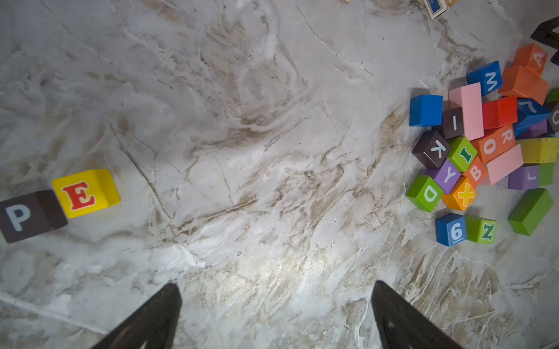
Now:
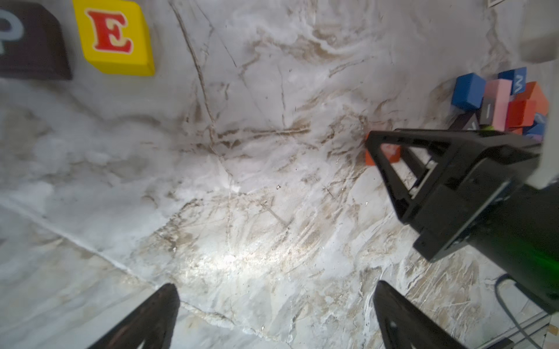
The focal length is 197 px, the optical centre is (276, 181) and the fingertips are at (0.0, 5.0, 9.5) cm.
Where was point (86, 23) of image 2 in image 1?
[64, 195]
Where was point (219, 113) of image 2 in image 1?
[175, 212]
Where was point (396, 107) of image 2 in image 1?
[344, 151]
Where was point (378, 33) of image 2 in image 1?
[306, 96]
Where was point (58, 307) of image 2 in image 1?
out of view
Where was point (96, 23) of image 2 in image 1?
[69, 194]
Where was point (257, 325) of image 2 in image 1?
out of view
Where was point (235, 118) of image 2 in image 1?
[188, 211]
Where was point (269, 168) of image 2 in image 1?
[227, 241]
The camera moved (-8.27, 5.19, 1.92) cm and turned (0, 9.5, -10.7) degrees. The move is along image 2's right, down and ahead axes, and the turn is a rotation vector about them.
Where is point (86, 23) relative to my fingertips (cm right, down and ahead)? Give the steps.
Same point in image 1: (64, 195)
Lens distortion: small, but non-square pixels can throw off triangulation
Estimated depth ≈ 9.7 cm
Right of the camera ≈ -9.3 cm
Down from the camera ≈ -7.3 cm
Offset = (right, down, depth) - fingertips = (-9.3, -7.3, 9.7) - (0.0, 5.0, 9.5) = (-9.3, -12.3, 0.2) cm
Between the fingers? no
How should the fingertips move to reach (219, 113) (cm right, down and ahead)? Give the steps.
Same point in image 1: (175, 212)
Lens distortion: small
With the camera's turn undone = (175, 212) rotated by (0, -9.5, 10.7) degrees = (125, 191)
Disparity in x = 125 - 219 = -94 px
Pixels from centre = 125 - 276 = -151 px
Depth = (focal length × move right - pixels from centre × move ahead) / disparity = (197 × (-8.27) - (-151) × 1.92) / (-94) = (-1629.19 - (-289.92)) / (-94) = -1339.27 / (-94) = 14.2 cm
Right of the camera ≈ -4.2 cm
Down from the camera ≈ -4.6 cm
Offset = (right, down, depth) - fingertips = (-4.2, -4.6, 14.2) - (0.0, 5.0, 9.5) = (-4.2, -9.6, 4.7) cm
Between the fingers? no
